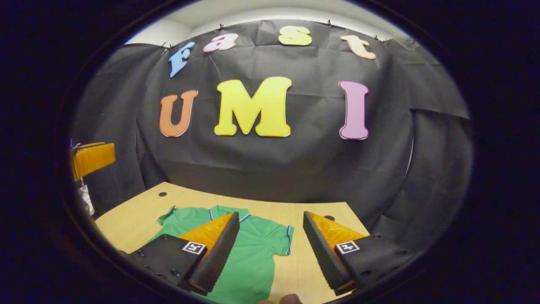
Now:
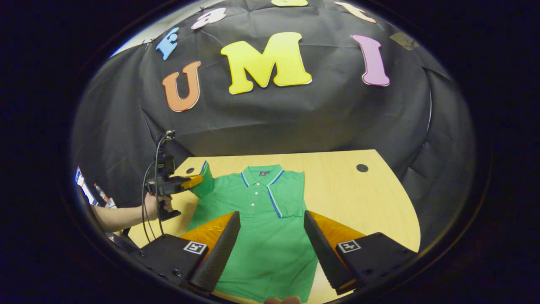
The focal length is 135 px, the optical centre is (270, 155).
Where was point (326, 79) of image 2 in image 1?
[304, 132]
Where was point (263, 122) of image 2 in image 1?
[237, 167]
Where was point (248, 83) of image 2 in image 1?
[232, 126]
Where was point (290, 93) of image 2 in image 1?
[268, 143]
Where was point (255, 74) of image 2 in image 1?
[240, 119]
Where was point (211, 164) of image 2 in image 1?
[183, 195]
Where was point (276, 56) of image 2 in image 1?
[262, 103]
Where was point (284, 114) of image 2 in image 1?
[259, 163]
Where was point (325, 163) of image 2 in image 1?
[291, 213]
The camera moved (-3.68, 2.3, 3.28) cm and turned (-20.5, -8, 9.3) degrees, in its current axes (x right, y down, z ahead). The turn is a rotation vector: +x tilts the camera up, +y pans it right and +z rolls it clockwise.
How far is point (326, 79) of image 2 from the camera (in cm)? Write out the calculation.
Same point in image 1: (304, 132)
Lens distortion: too large to triangulate
Depth by eye ≈ 41.8 cm
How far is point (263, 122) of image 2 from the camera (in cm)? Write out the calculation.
Same point in image 1: (237, 167)
Lens distortion: small
Corrected for the turn = (237, 167) rotated by (20.5, 8, -9.3) degrees = (254, 122)
Shift in x = 254 − 263 = -9 px, too small to triangulate
Depth by eye ≈ 58.0 cm
